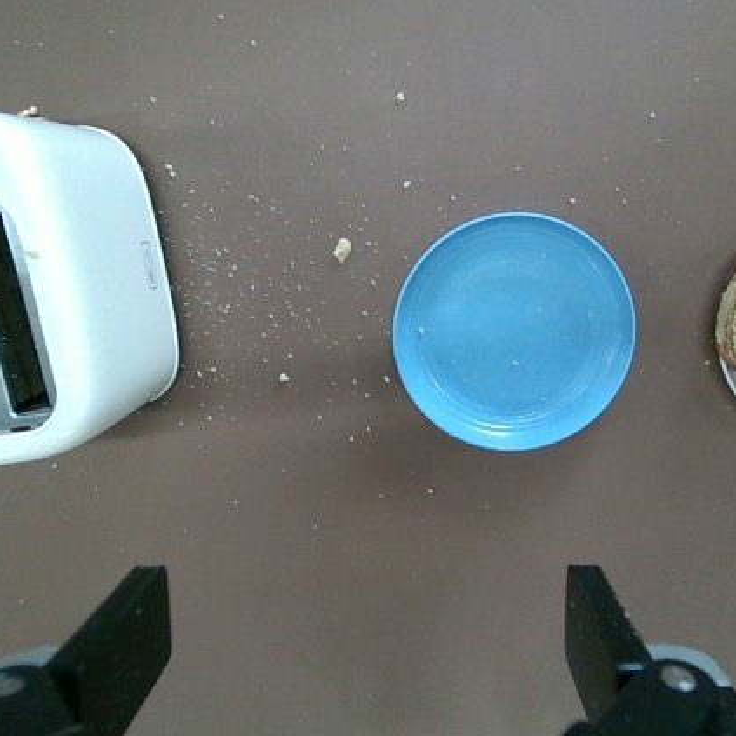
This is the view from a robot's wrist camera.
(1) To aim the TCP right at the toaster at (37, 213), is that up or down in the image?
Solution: up
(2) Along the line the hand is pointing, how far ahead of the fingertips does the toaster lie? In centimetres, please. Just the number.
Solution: 24.8
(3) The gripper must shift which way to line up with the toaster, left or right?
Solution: left
